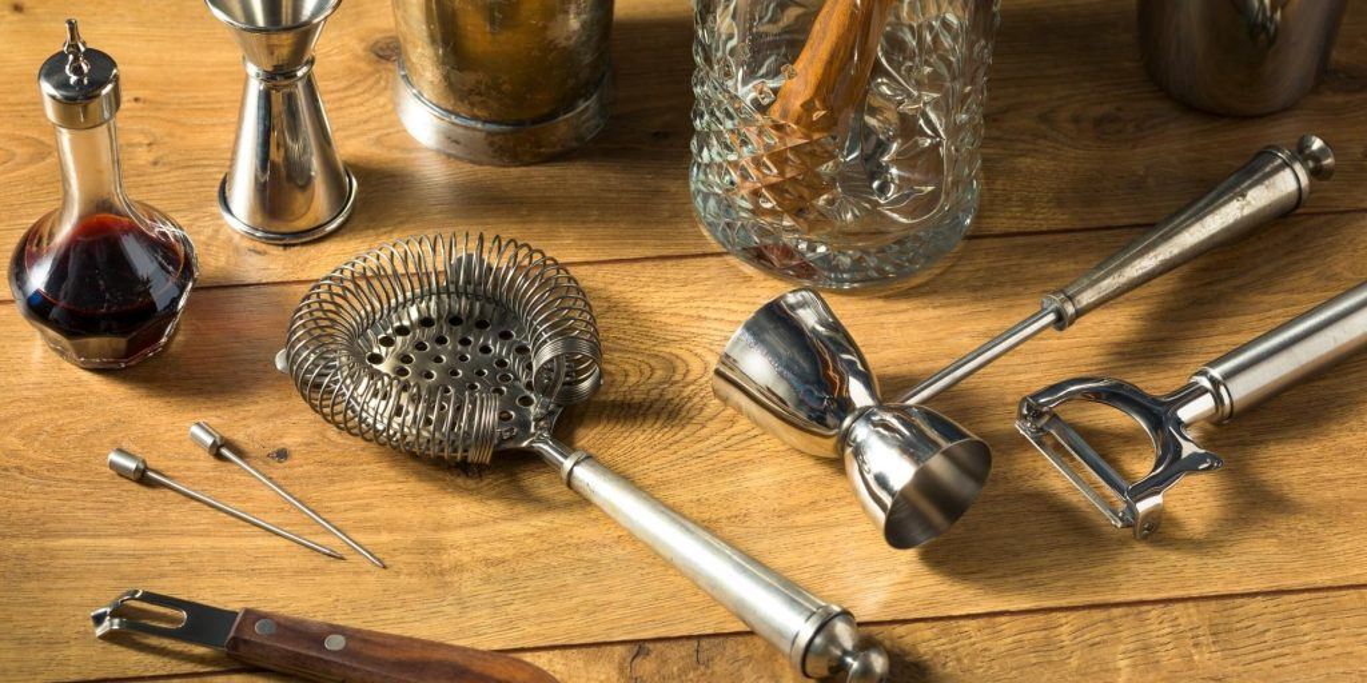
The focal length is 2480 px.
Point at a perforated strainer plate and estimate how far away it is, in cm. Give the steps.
Pixel: (443, 343)
Endpoints: (287, 354), (596, 335)
Size in the image = √((596 − 287)² + (354 − 335)²) = 310 px
Real size ≈ 9.6 cm
Depth = focal length × real size / size in the image = 2480 × 9.6 / 310 = 76.8 cm
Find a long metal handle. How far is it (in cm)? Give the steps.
Pixel: (1159, 250)
Endpoints: (901, 402), (1331, 152)
Size in the image = √((1331 − 901)² + (402 − 152)²) = 497 px
Real size ≈ 16.1 cm
Depth = focal length × real size / size in the image = 2480 × 16.1 / 497 = 80.3 cm
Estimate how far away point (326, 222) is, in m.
0.81
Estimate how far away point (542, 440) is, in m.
0.74
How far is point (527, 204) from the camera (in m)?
0.83
